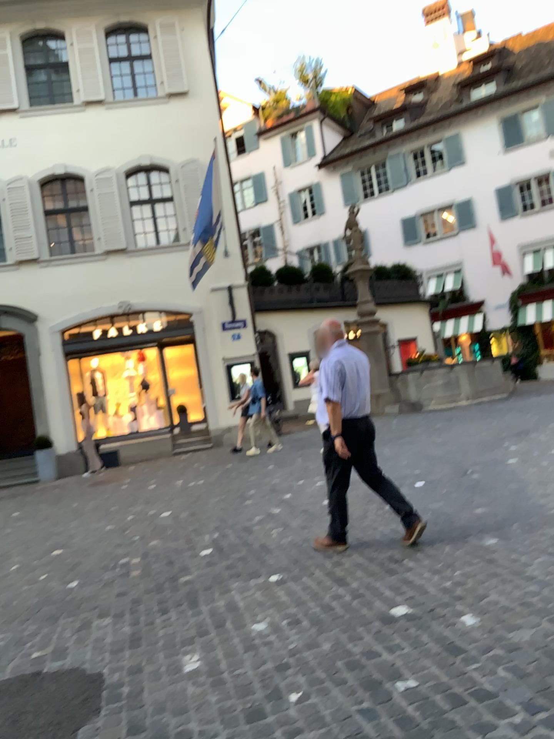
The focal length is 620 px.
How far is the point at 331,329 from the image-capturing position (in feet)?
14.5

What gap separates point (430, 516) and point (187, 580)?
5.92 feet

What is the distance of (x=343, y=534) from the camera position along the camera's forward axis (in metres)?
4.44

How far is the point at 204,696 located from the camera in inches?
106

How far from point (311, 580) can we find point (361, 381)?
1380 mm

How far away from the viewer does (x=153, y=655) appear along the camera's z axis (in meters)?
3.15

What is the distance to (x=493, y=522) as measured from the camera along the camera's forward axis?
4.25m

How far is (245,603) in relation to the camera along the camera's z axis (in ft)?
11.8

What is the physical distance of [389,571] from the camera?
3.73m

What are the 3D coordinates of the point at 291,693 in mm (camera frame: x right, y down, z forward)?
(66, 1394, 2600)

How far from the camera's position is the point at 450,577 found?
3502mm

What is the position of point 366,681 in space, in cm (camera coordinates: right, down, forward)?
(38, 134, 259)

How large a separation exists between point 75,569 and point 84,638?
4.66 feet

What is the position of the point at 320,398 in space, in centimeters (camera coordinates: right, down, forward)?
(31, 26, 436)

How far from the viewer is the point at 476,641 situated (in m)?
2.77
